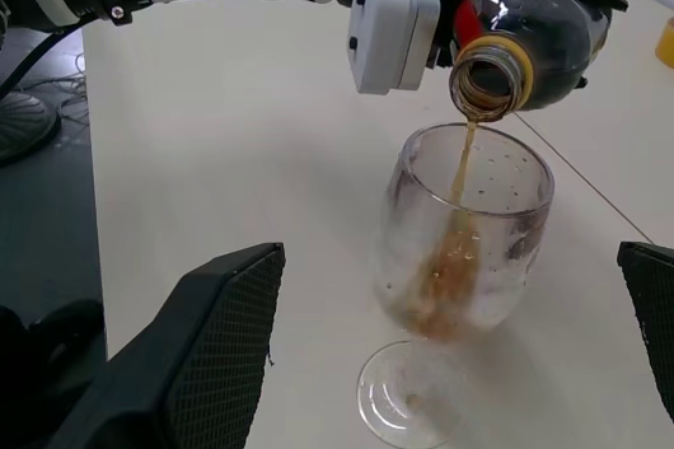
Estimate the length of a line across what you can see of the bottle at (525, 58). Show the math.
True size: about 5.3 cm
Edges: (452, 24), (578, 83)
Apparent size = sqrt((578 - 452)^2 + (83 - 24)^2) = 139 px
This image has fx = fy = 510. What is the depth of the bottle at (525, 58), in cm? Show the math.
Distance = focal length * true size / apparent size = 510 * 5.3 / 139 = 19.4 cm
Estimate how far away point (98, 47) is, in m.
0.535
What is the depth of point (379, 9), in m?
0.180
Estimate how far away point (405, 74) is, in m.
0.201
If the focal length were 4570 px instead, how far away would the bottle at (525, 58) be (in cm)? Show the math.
Distance = focal length * true size / apparent size = 4570 * 5.3 / 139 = 174.3 cm
